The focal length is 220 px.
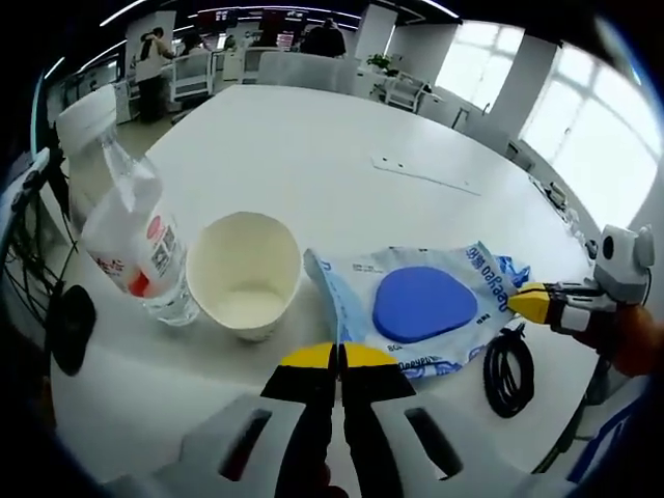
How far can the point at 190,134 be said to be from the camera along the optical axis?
329 mm

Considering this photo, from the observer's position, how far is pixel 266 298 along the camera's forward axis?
0.566ft

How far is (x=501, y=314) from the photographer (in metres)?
0.16

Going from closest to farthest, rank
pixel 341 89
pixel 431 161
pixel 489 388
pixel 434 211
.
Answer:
pixel 489 388
pixel 434 211
pixel 431 161
pixel 341 89

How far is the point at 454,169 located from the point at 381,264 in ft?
1.46

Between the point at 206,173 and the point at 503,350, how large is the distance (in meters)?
0.45

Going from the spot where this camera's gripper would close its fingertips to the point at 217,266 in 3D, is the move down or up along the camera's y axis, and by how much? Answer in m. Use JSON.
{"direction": "up", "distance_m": 0.038}

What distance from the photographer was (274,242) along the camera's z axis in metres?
0.13

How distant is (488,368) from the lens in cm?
16.7

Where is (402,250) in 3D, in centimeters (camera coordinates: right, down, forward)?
(6.2, 0.4, 20.9)

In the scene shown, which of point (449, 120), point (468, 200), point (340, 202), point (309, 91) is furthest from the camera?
point (449, 120)

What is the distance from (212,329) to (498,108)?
344.3cm

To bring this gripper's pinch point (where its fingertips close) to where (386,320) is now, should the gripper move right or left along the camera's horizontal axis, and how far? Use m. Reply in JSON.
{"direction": "right", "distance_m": 0.038}

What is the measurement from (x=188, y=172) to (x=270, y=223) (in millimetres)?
239

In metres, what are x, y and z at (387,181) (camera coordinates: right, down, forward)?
(0.082, -0.109, 0.347)

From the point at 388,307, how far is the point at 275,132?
1.266 ft

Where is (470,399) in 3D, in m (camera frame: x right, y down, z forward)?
(0.132, 0.153, 0.149)

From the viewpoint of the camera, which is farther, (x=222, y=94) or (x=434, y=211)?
(x=222, y=94)

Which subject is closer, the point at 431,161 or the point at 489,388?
the point at 489,388

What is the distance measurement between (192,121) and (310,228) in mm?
434

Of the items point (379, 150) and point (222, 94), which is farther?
point (222, 94)

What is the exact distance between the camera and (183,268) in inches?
4.54

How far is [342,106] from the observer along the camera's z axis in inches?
23.64

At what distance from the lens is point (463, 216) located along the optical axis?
345 mm

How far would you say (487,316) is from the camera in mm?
169

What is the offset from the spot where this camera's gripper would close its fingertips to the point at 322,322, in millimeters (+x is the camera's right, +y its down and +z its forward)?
(-11, 13, 54)

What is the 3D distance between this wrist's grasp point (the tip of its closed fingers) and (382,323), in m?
0.04
